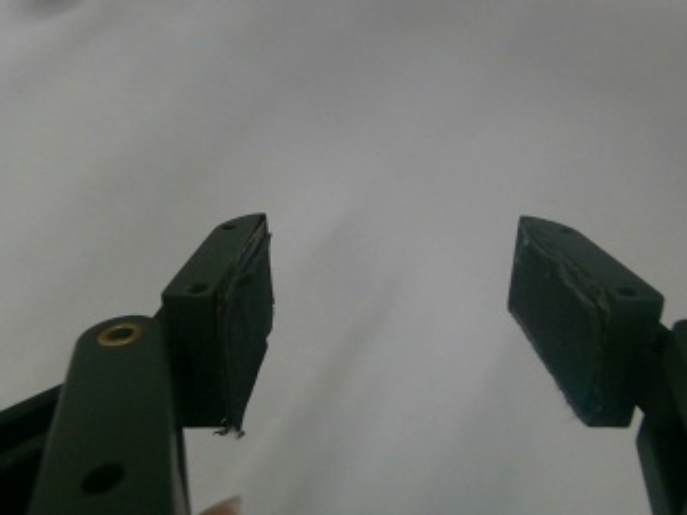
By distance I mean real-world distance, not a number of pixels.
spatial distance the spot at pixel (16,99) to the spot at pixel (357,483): 0.208 metres
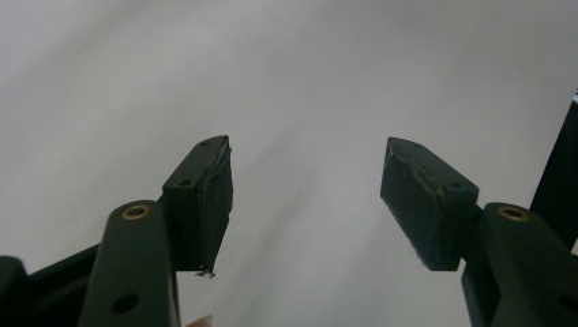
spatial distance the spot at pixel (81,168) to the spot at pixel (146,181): 0.038 metres
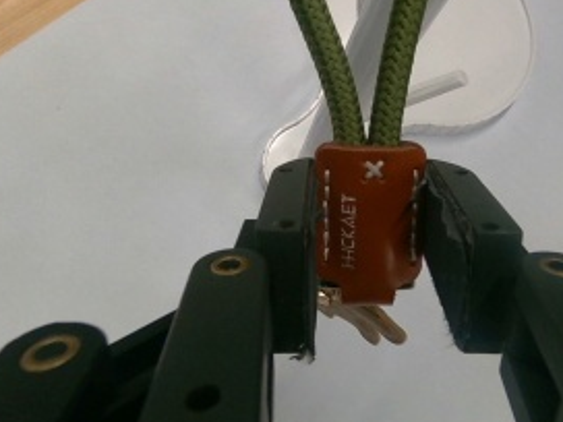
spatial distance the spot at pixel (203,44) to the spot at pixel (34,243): 0.150 metres
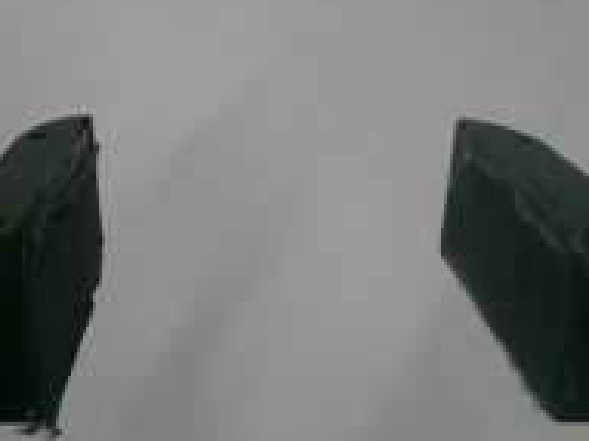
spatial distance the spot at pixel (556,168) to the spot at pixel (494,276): 0.017 metres
